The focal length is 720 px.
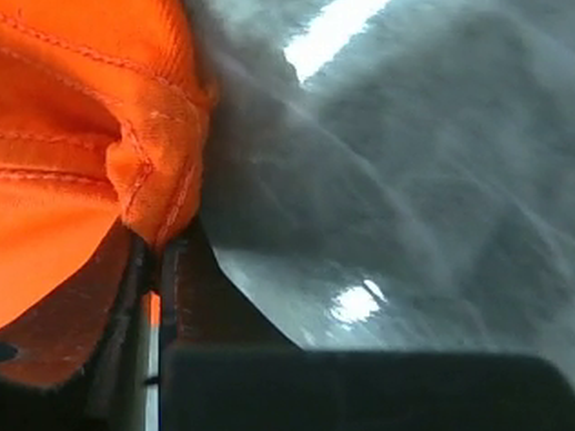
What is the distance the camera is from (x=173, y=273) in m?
0.104

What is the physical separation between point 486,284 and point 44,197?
0.300 ft

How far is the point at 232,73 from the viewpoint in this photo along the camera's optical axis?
12.3 cm

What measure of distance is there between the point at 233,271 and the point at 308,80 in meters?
0.051

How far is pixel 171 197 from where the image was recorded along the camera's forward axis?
0.132 m

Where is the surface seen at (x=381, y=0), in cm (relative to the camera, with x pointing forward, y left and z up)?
(10.1, -1.3, 3.0)

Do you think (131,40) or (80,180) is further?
(80,180)

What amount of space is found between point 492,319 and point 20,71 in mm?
105

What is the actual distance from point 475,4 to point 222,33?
0.142 ft

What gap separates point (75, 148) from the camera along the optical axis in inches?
5.78

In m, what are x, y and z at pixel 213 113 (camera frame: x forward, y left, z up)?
(0.130, 0.014, 0.019)

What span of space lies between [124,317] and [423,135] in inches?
2.01

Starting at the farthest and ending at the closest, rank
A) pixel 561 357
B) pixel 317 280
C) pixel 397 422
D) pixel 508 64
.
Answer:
pixel 317 280 → pixel 561 357 → pixel 508 64 → pixel 397 422

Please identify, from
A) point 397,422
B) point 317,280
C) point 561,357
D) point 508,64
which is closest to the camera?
point 397,422

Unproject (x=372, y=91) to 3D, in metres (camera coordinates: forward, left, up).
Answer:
(0.109, -0.013, 0.019)

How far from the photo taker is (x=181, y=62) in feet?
0.403

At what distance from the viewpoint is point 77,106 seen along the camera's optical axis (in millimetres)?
144

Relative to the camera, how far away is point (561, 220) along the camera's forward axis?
104mm

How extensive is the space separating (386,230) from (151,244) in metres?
0.039

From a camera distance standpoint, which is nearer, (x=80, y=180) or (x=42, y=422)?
(x=42, y=422)

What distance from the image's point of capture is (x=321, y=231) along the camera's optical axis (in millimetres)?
131

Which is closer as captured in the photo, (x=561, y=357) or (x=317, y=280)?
(x=561, y=357)

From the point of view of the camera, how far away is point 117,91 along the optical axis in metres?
0.130
